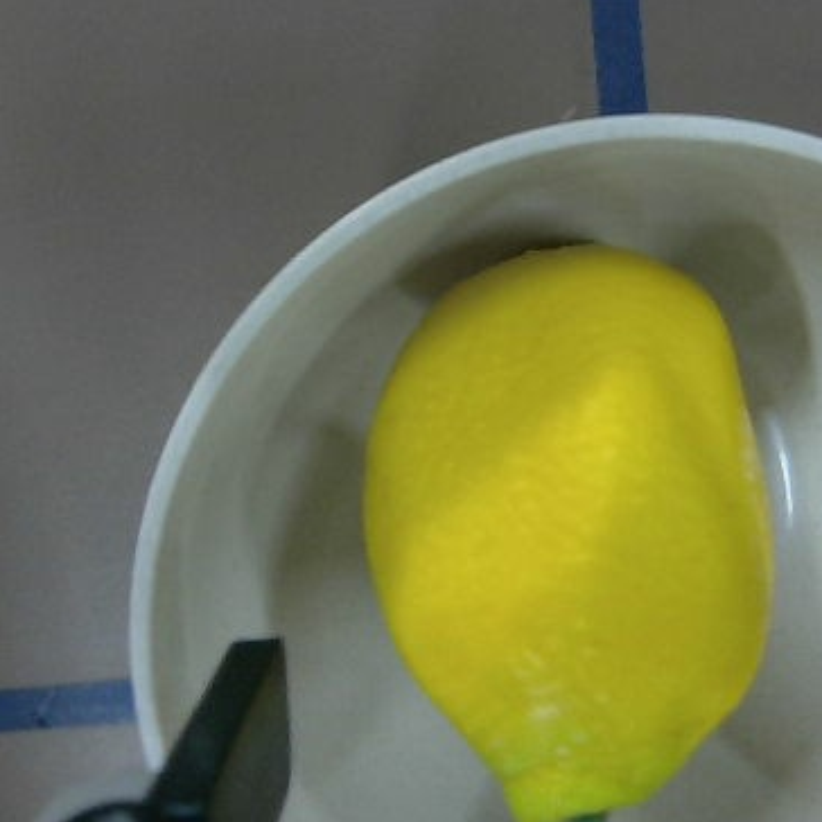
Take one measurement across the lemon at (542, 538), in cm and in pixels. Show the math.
Real size ≈ 6.5 cm
Edge pixels: (375, 577), (764, 487)
Apparent size = √((764 − 375)² + (577 − 487)²) = 399 px
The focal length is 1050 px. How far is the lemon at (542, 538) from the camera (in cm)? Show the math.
Distance = focal length × real size ÷ apparent size = 1050 × 6.5 ÷ 399 = 17.1 cm
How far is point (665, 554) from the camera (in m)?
0.163
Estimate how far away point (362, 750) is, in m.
0.194
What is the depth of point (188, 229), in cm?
22.1
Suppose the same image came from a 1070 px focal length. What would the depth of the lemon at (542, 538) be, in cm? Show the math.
Distance = focal length × real size ÷ apparent size = 1070 × 6.5 ÷ 399 = 17.4 cm
